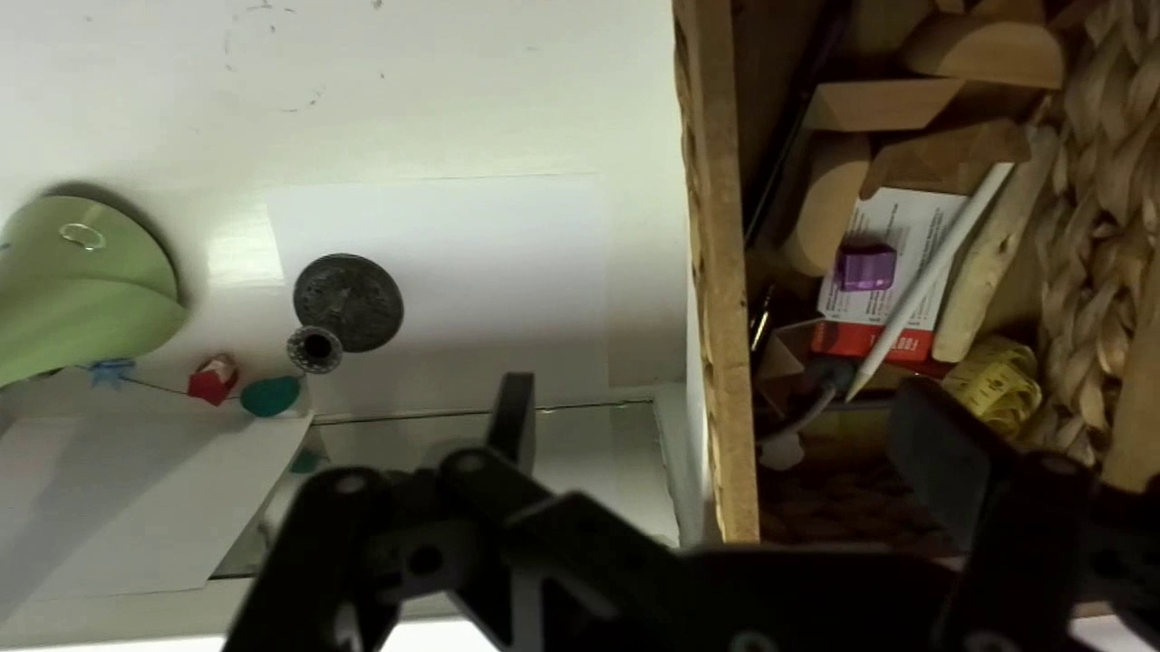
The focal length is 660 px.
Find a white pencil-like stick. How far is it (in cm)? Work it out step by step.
Location: (972, 209)
Endpoints: (845, 396), (1006, 162)
Size in pixels = √((1006 − 845)² + (396 − 162)²) = 284 px
True size ≈ 13.3 cm
Depth = focal length × true size / size in pixels = 660 × 13.3 / 284 = 30.9 cm
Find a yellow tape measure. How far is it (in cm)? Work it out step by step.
Location: (989, 381)
Endpoints: (969, 353), (1034, 409)
Size in pixels = √((1034 − 969)² + (409 − 353)²) = 86 px
True size ≈ 4.4 cm
Depth = focal length × true size / size in pixels = 660 × 4.4 / 86 = 33.8 cm
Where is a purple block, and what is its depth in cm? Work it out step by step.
Location: (864, 273)
Endpoints: (836, 267), (894, 267)
Size in pixels = 894 − 836 = 58 px
True size ≈ 2.6 cm
Depth = focal length × true size / size in pixels = 660 × 2.6 / 58 = 29.6 cm
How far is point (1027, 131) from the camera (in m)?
0.298
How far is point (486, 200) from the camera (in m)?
0.550
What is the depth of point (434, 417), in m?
0.639
